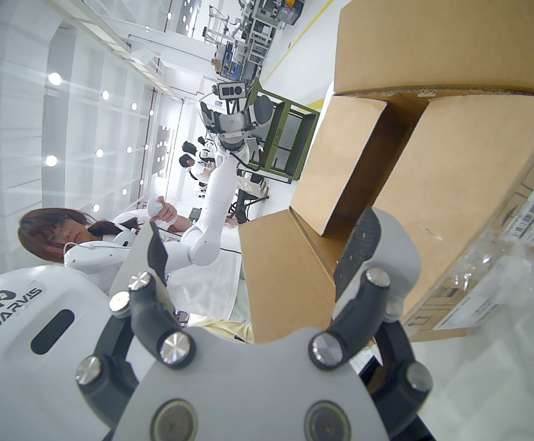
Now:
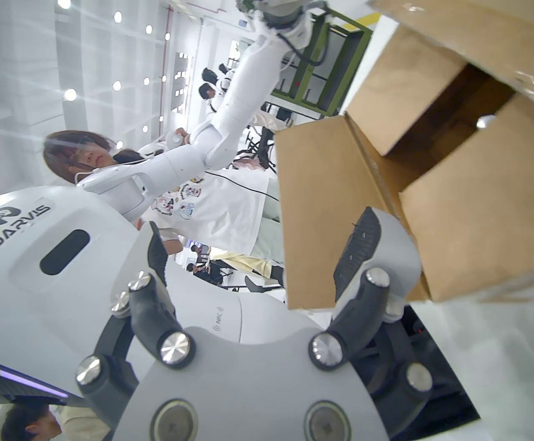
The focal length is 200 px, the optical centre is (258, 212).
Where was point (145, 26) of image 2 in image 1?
[131, 103]
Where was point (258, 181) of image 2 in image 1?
[234, 242]
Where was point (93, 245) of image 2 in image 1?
[77, 324]
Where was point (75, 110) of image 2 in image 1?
[54, 174]
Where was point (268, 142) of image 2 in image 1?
[245, 202]
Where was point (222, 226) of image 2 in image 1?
[200, 290]
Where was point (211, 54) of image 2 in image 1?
[191, 128]
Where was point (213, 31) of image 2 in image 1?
[193, 109]
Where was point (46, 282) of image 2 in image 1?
[36, 361]
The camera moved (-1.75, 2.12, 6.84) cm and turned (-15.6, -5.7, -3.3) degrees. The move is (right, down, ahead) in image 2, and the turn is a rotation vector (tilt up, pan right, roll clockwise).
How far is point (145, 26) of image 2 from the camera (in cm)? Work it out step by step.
Same point in image 1: (131, 103)
Lens distortion: too large to triangulate
Depth ≈ 464.7 cm
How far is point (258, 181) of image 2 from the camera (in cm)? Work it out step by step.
Same point in image 1: (234, 242)
Lens distortion: small
Corrected for the turn = (234, 242) rotated by (15.6, 5.7, 3.3) degrees = (254, 186)
Parallax in y = 186 - 181 = 5 px, too small to triangulate
Depth ≈ 85.8 cm
